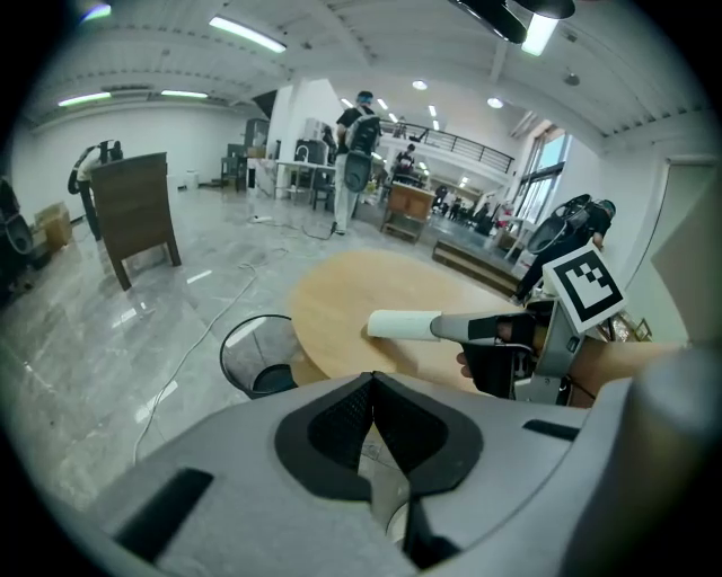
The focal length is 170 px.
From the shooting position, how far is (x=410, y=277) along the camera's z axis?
17.67 inches

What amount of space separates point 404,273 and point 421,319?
27.7cm

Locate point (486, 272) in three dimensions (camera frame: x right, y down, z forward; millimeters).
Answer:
(1605, -230, 2032)

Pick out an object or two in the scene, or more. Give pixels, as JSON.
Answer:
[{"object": "black mesh trash bin", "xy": [239, 355]}]

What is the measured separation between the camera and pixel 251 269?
1018mm

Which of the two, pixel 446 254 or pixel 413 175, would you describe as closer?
pixel 446 254

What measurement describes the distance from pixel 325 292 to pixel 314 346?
0.397ft

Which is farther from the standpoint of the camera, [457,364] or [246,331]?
[246,331]

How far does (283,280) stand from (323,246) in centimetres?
67.9

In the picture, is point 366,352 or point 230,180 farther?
point 230,180

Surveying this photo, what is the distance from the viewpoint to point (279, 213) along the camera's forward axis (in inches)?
86.91

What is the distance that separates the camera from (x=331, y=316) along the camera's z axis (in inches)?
10.68

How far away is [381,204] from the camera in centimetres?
283.3

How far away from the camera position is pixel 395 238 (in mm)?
2469

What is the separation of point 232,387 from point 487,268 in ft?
9.136

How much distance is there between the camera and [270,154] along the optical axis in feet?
9.977

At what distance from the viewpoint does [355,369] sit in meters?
0.206

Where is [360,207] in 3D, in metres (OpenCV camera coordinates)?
(-0.126, -1.440, 2.852)
